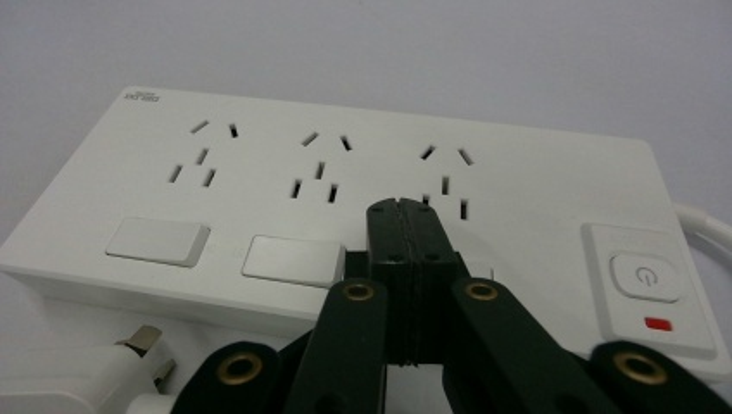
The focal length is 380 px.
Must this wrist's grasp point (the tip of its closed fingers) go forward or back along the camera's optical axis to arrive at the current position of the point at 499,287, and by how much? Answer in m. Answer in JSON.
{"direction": "back", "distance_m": 0.040}

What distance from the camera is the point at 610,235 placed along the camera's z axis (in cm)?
11.5

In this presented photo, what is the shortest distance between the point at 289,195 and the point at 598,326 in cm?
9.9

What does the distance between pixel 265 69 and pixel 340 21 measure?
2.39 inches

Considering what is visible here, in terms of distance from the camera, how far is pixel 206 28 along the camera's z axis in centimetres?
22.2

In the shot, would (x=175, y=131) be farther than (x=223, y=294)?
Yes

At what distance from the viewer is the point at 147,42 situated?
21.4 cm

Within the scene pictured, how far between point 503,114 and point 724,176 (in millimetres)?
95

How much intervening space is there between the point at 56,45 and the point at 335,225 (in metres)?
0.215

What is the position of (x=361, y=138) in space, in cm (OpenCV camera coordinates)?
(-0.1, -2.5, 13.9)

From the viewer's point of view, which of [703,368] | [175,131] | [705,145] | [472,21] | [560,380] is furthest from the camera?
[472,21]

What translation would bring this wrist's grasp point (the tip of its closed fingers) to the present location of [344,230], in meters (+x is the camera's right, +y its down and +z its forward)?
(-0.015, 0.001, 0.005)

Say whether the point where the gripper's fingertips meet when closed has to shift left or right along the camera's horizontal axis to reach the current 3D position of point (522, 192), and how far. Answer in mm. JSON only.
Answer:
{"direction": "right", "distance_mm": 44}

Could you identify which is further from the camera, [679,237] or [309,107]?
[309,107]

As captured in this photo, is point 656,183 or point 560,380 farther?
point 656,183

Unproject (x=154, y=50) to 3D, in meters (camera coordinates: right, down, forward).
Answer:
(-0.119, -0.088, 0.210)

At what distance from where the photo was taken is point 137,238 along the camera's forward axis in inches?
4.54

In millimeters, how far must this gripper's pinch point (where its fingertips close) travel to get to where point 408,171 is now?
27

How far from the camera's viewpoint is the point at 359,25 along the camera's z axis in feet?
0.734

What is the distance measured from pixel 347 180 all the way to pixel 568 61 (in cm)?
15.7

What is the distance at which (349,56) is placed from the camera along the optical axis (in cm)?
20.6

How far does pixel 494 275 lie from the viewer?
0.359 feet

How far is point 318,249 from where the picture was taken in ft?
0.368

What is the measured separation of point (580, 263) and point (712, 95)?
0.154 metres

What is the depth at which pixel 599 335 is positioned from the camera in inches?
3.95

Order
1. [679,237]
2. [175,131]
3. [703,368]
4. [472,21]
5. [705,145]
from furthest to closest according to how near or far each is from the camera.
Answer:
[472,21] > [705,145] > [175,131] > [679,237] > [703,368]

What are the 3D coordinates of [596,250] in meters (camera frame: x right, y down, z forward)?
(0.070, 0.013, 0.112)
